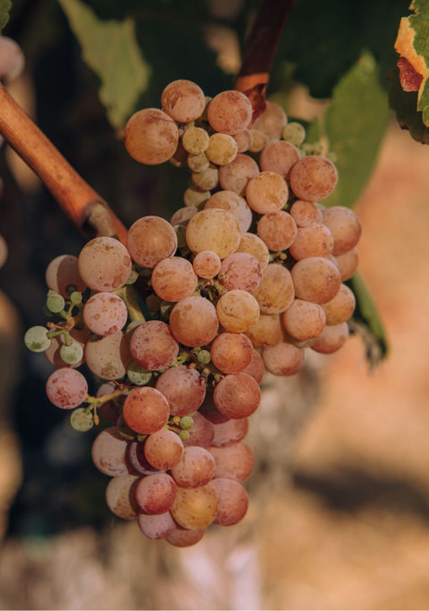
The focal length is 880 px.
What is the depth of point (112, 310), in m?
0.22
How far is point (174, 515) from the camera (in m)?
0.24
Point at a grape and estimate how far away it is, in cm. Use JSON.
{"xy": [151, 136], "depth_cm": 23.3}
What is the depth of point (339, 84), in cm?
34.5
